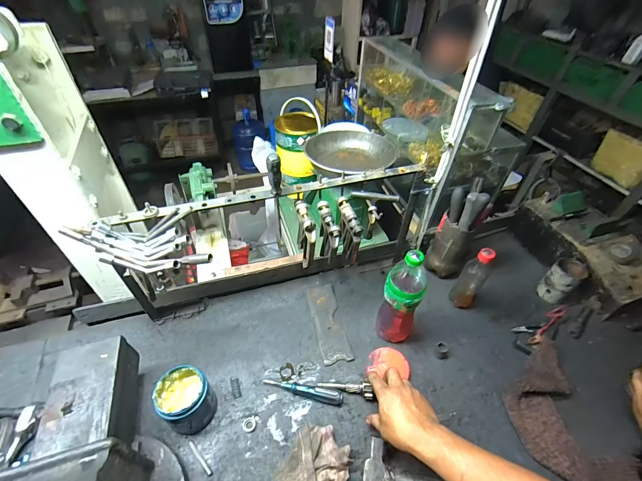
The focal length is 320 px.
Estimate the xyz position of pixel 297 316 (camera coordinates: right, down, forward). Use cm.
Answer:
(-6.0, 19.1, 79.3)

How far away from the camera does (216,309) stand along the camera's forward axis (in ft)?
2.63

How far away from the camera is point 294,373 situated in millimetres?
689

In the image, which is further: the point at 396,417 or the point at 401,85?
the point at 401,85

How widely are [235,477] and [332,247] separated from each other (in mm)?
446

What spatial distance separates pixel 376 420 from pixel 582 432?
15.93 inches

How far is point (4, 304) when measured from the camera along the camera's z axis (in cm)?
92.2

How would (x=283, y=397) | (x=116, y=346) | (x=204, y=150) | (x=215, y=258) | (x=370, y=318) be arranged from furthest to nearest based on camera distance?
(x=204, y=150)
(x=215, y=258)
(x=370, y=318)
(x=283, y=397)
(x=116, y=346)

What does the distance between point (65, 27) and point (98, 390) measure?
88.79 inches

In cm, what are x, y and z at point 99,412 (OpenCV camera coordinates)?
(-34.6, 26.8, 49.2)

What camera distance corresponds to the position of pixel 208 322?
0.78 m

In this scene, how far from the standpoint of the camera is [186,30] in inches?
91.89

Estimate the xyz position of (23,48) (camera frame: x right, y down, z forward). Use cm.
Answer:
(-66.0, -42.4, 70.0)

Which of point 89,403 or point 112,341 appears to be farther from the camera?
point 112,341

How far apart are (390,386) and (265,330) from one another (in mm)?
334

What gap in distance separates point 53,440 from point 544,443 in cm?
83.7

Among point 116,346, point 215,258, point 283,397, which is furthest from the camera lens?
point 215,258

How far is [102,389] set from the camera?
1.693 ft

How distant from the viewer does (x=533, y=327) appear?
2.462 ft

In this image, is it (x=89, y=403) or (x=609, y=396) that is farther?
(x=609, y=396)

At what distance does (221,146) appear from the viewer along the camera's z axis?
2605 millimetres

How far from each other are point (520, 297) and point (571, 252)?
0.581ft

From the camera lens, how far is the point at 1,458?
54.2cm
